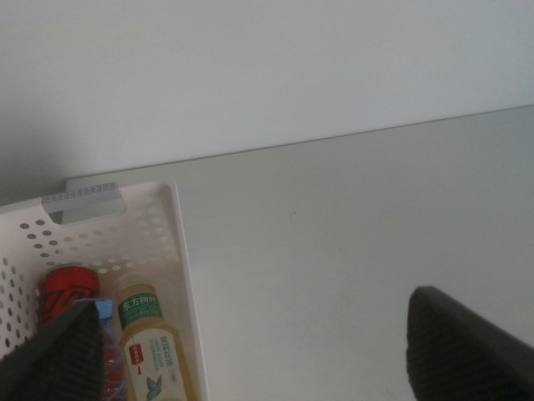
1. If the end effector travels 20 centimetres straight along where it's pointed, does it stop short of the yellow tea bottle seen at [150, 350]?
yes
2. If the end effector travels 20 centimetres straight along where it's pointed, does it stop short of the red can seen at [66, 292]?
yes
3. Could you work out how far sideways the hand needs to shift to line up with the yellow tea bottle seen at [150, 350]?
0.088 metres left
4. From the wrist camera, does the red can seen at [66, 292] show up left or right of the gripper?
left
